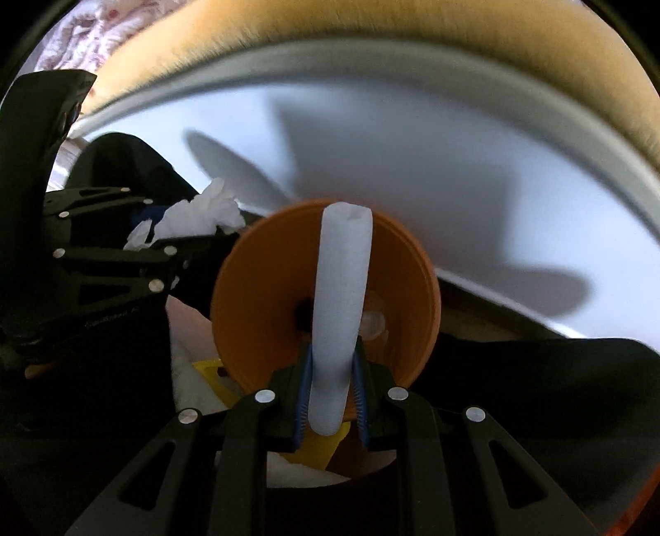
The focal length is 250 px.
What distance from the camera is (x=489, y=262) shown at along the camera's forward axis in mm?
288

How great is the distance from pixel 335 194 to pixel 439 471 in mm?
312

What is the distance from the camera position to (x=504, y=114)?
3.92 inches

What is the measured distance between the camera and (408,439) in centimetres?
5.7

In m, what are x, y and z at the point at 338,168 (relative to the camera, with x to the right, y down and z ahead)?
(0.006, -0.127, 0.255)

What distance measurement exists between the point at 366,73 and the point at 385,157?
93mm

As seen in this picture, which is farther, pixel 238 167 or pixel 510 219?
pixel 238 167

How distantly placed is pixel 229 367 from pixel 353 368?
18.6 cm

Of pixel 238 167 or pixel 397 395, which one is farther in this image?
pixel 238 167

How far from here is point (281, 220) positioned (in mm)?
283

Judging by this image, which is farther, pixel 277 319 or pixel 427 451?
pixel 277 319

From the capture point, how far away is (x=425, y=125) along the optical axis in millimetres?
150

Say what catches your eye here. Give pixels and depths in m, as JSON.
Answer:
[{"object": "tissue", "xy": [202, 215], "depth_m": 0.129}, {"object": "white foam tube", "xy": [340, 297], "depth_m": 0.100}]

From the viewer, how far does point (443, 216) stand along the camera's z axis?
0.825ft

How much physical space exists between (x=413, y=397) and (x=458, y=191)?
0.20 meters

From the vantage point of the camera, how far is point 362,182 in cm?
26.3

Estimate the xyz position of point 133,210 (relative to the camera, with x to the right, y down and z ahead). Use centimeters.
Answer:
(-12.1, -4.5, 11.4)

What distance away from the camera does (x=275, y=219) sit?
0.28 m
